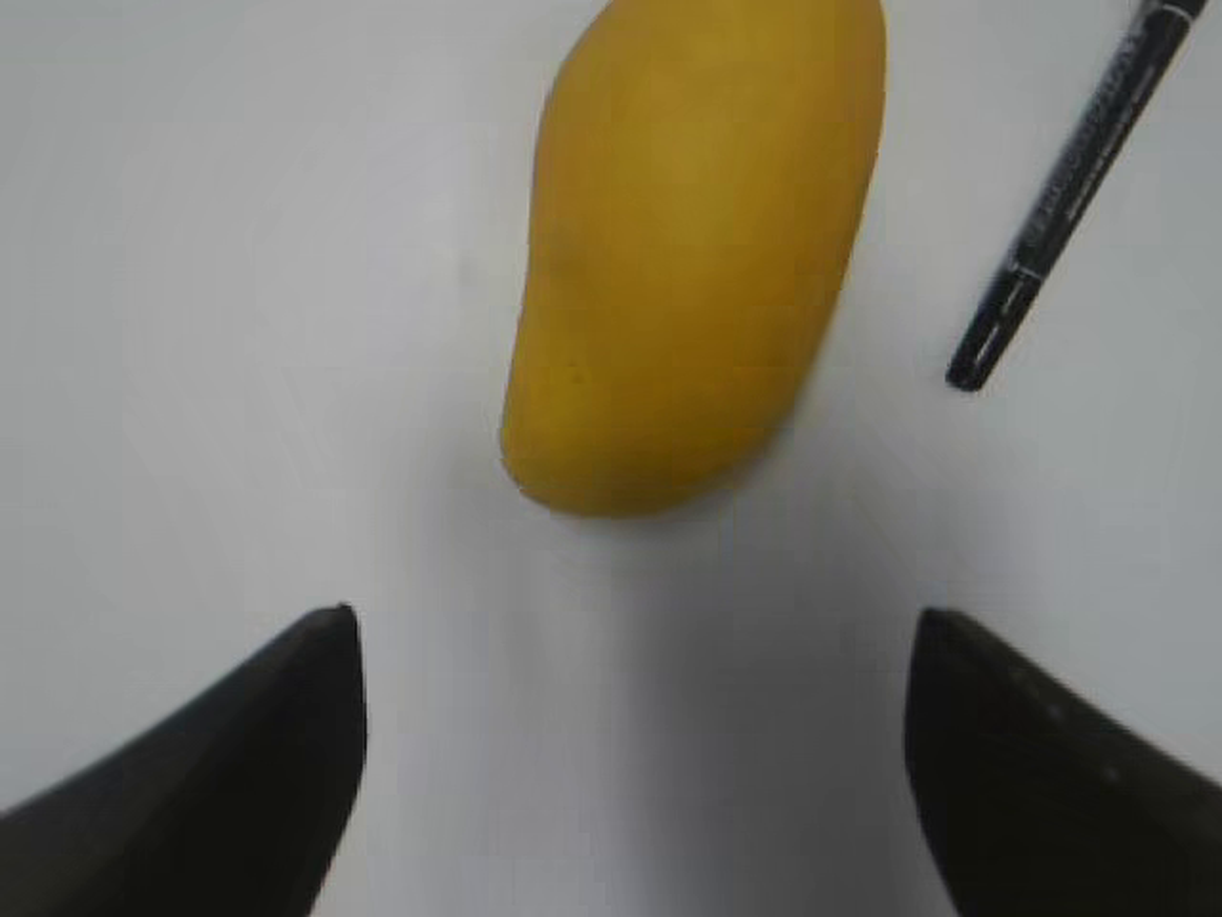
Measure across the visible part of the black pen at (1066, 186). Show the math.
Physical size ≈ 1.0 cm
Edges: (1048, 176), (1091, 201)
Apparent size = √((1091 - 1048)² + (201 - 176)²) = 50 px
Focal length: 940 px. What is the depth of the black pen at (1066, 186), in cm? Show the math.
Distance from the camera = focal length × physical size / apparent size = 940 × 1.0 / 50 = 18.8 cm
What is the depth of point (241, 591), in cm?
21.9
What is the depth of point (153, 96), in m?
0.214
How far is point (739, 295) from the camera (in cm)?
16.3
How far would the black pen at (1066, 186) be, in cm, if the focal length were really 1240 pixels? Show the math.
Distance from the camera = focal length × physical size / apparent size = 1240 × 1.0 / 50 = 24.8 cm
